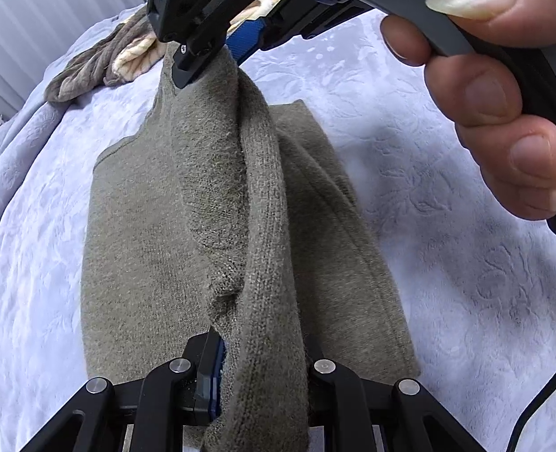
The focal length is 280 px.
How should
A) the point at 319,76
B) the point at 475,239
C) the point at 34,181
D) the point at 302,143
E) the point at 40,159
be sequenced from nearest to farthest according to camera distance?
the point at 475,239, the point at 302,143, the point at 319,76, the point at 34,181, the point at 40,159

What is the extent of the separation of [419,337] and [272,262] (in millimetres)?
111

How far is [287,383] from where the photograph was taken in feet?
0.220

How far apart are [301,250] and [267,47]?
0.400 feet

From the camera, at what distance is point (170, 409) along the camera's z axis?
54mm

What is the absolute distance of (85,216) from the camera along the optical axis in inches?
10.19

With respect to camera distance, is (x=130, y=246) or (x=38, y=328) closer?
(x=130, y=246)

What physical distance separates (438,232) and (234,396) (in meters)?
0.162

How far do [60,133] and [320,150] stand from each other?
50.8 cm

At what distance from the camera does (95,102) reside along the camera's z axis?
0.405 m

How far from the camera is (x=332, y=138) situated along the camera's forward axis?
22.1 cm

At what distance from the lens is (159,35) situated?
82mm

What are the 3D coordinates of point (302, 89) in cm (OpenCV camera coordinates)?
(2.7, -13.9, 25.6)

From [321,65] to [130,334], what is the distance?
12.32 inches

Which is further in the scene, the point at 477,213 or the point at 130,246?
the point at 130,246

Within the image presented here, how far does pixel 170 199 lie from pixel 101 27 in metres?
1.215

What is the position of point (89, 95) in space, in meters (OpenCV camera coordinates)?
(-0.388, -0.286, 0.436)

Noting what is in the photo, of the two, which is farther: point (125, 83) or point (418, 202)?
point (125, 83)

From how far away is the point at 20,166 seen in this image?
381 mm

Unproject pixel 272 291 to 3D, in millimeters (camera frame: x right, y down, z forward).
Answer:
(-1, 20, 82)

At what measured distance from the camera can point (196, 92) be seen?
4.83 inches

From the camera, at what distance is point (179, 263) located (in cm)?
17.4

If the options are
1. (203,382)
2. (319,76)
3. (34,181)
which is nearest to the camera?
(203,382)
